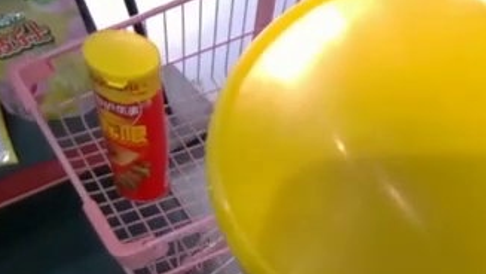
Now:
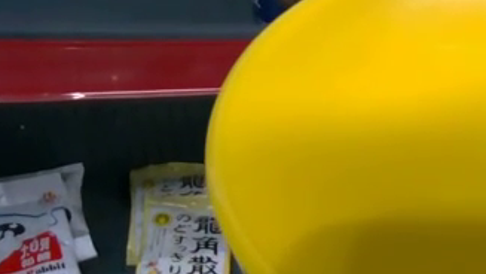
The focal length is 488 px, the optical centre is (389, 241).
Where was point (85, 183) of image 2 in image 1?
out of view
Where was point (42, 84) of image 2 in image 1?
out of view
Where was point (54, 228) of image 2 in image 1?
out of view
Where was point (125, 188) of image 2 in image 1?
out of view
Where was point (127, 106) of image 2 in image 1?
out of view
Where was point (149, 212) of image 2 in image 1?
out of view
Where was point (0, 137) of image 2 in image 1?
out of view
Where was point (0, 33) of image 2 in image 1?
out of view
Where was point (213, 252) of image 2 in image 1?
out of view
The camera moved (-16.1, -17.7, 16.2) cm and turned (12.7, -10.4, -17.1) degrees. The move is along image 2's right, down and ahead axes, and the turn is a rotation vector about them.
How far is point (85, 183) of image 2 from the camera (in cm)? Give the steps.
Match in image 1: out of view, so can't triangulate
Depth: about 75.4 cm
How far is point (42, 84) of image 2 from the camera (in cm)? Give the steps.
Match in image 1: out of view, so can't triangulate
Depth: about 33.1 cm
